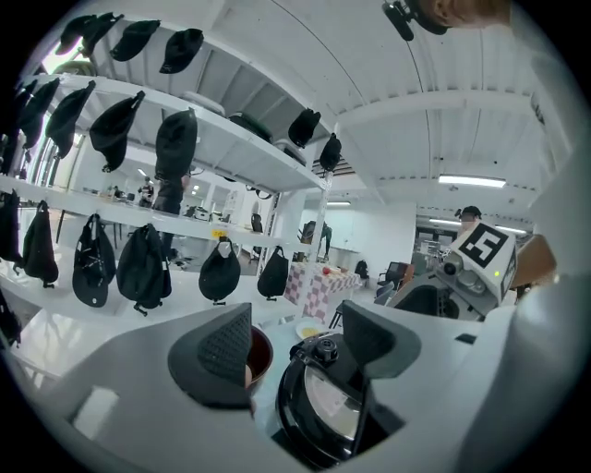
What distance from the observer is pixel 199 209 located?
14.861 ft

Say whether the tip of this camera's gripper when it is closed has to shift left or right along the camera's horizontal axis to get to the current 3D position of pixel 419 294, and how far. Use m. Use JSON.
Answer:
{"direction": "right", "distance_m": 0.170}

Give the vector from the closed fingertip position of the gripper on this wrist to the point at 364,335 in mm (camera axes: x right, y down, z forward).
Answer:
(29, 3, -46)

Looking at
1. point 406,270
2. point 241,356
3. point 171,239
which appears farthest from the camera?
point 406,270

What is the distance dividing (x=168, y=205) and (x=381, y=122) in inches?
121.63

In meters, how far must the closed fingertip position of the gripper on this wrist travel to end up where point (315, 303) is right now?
1.180

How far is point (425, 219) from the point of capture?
3.555 metres

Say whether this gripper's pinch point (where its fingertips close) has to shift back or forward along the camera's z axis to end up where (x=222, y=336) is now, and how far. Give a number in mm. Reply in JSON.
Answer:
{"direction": "back", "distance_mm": 54}

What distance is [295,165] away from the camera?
2.272 feet

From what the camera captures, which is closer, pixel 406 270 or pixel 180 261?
pixel 180 261

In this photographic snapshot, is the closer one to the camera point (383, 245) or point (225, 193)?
point (383, 245)

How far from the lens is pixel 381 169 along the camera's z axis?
2650 mm

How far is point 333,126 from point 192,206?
17.250 ft

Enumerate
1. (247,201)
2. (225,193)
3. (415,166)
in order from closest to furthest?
(415,166)
(247,201)
(225,193)

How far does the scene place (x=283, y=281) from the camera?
64.9 centimetres

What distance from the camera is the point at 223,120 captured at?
41.4 cm

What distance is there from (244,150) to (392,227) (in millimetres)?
4304

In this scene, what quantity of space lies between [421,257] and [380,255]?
140.6 centimetres

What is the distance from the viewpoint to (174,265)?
1481 millimetres

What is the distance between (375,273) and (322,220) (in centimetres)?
370.8

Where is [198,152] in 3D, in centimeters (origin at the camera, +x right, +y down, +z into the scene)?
(-62.9, -51.8, 69.6)

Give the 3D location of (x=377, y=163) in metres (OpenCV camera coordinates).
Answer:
(1.658, -1.502, 2.503)

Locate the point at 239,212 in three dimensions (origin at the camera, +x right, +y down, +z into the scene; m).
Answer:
(-1.860, -0.699, 4.242)

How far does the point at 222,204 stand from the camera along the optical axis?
498.1 cm

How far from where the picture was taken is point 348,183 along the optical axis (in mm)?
3748

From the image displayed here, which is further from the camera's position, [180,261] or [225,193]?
[225,193]

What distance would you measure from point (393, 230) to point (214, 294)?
444.4 cm
